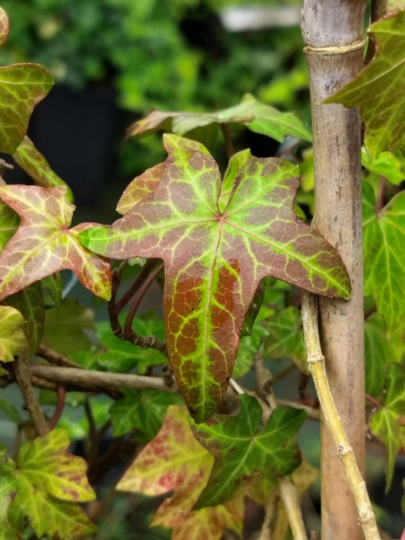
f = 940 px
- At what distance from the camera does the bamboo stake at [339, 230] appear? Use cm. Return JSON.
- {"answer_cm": 23.8}
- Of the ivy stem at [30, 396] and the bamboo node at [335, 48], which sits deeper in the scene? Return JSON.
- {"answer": "ivy stem"}
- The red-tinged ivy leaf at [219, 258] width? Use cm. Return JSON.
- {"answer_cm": 6.7}
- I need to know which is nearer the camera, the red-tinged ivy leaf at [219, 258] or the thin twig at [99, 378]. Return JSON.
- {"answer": "red-tinged ivy leaf"}
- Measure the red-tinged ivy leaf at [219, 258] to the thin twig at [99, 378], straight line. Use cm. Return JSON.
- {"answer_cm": 8.0}
